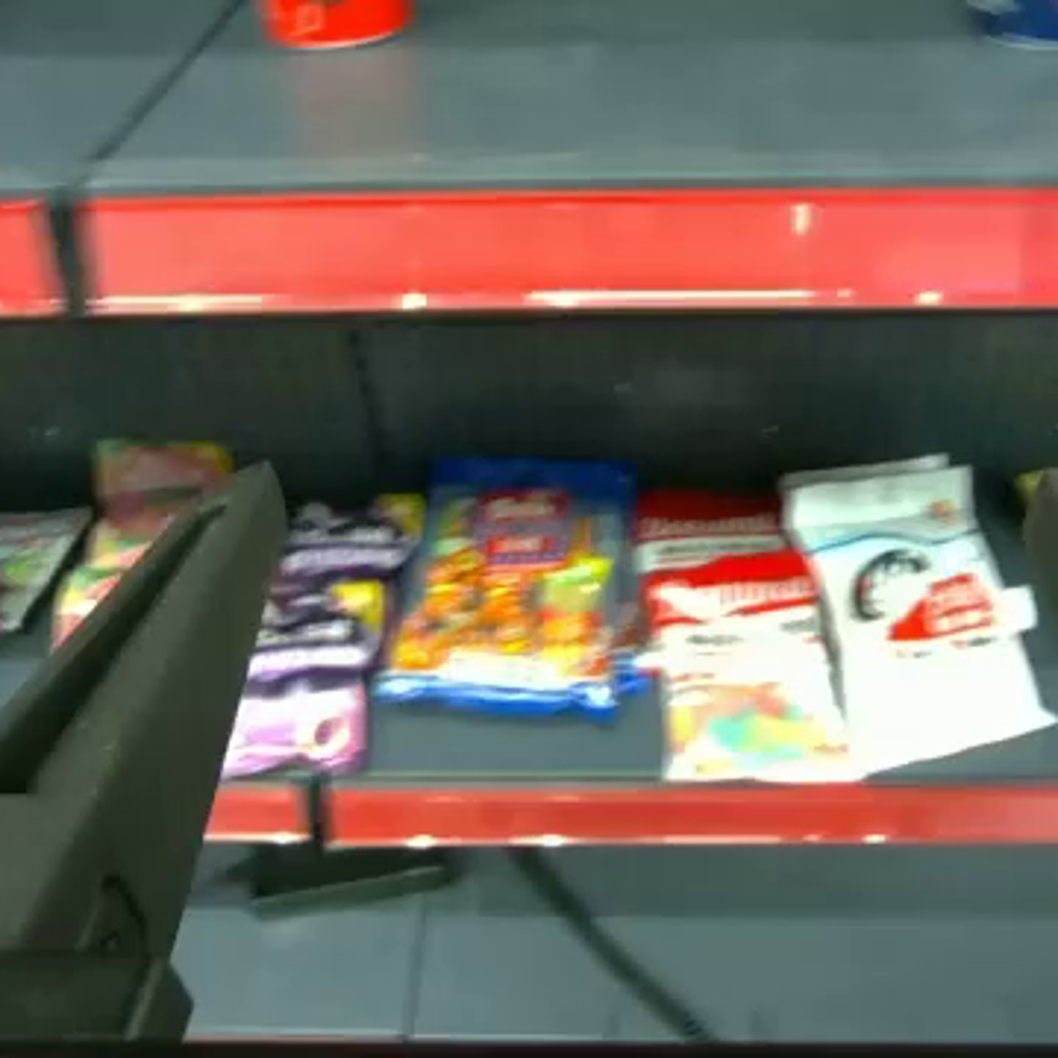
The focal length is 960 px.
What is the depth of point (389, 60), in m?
0.431
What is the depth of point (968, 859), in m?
1.005
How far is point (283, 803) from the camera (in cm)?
63.1
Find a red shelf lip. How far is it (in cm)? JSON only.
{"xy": [680, 248], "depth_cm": 33.9}
